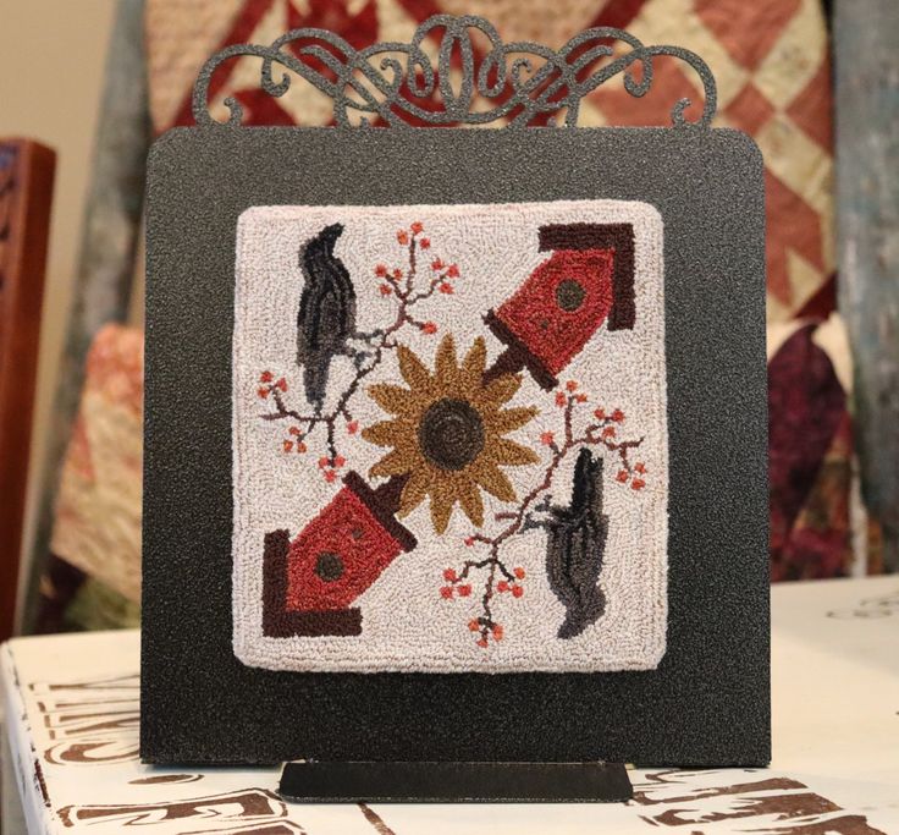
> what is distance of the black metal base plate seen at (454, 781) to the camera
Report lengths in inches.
27.1 in
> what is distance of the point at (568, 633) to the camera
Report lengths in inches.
27.7 in
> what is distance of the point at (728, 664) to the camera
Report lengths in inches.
28.0 in
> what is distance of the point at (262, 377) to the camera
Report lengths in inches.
27.6 in
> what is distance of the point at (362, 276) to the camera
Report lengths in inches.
27.6 in
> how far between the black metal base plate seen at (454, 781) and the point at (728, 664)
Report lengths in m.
0.118 m
